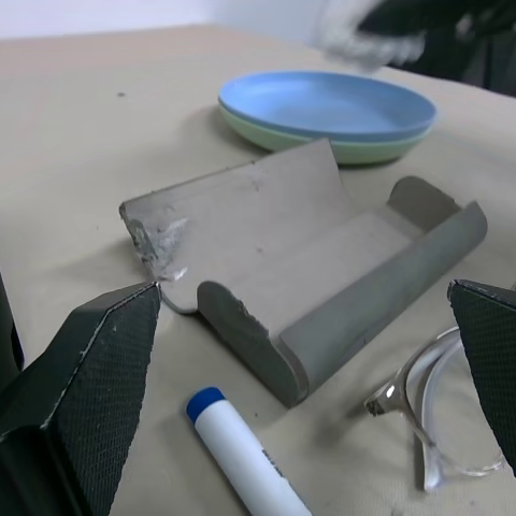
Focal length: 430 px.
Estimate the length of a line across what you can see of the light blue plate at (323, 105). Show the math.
Real size ≈ 17.9 cm
Edges: (221, 92), (433, 119)
Size in pixels = √((433 - 221)² + (119 - 92)²) = 214 px
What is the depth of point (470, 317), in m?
0.093
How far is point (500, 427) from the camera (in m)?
0.082
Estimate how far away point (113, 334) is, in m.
0.075
